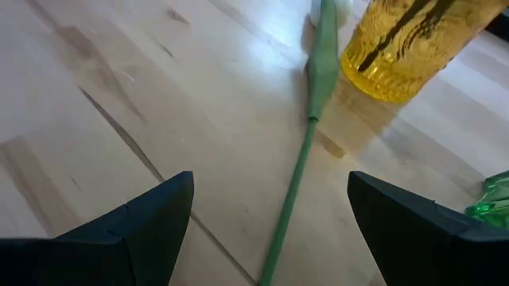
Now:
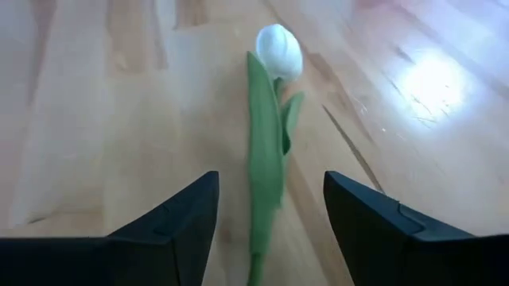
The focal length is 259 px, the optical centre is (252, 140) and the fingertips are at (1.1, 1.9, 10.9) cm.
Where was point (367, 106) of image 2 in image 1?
[135, 76]
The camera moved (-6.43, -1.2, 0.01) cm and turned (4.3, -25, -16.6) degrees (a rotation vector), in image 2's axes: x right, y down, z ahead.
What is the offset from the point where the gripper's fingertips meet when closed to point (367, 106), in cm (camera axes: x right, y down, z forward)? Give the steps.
In image 1: (135, 76)
Lens distortion: small
Corrected for the turn = (135, 76) rotated by (-4.3, 25, 16.6) degrees = (272, 88)
Disparity in x = 272 - 367 = -95 px
Pixels from centre = 272 - 252 = 20 px
Depth = (focal length × move right - pixels from centre × move ahead) / disparity = (259 × (-6.43) - 20 × 0.01) / (-95) = (-1665.37 - 0.2) / (-95) = -1665.57 / (-95) = 17.5 cm
Right of the camera = (x - centre x) × depth / focal length = (367 - 252) × 17.5 / 259 = 7.8 cm
Down from the camera = (y - centre y) × depth / focal length = (106 - 140) × 17.5 / 259 = -2.3 cm
Offset = (right, down, depth) - fingertips = (7.8, -2.3, 17.5) - (1.1, 1.9, 10.9) = (6.7, -4.2, 6.6) cm
Is that point where the fingertips would close? no
